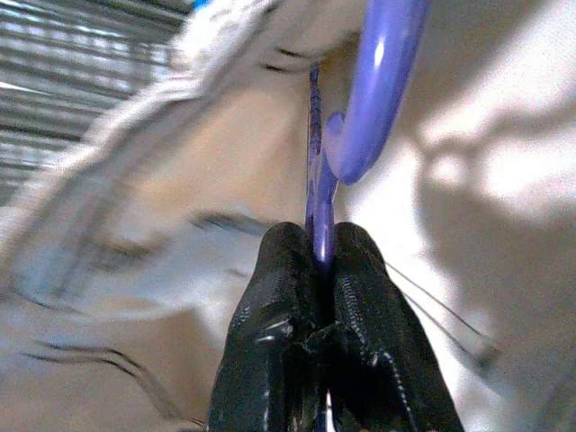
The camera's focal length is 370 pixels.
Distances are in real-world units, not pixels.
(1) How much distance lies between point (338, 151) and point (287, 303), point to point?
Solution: Around 28 millimeters.
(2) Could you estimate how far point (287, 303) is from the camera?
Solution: Around 62 millimeters.
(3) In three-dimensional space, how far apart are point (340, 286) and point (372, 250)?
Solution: Around 15 millimeters.
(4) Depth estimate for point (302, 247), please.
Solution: Around 79 millimeters.
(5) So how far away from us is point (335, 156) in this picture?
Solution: Around 64 millimeters.
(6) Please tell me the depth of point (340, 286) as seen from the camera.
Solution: Around 69 millimeters.
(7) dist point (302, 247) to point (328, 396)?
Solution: Around 29 millimeters.
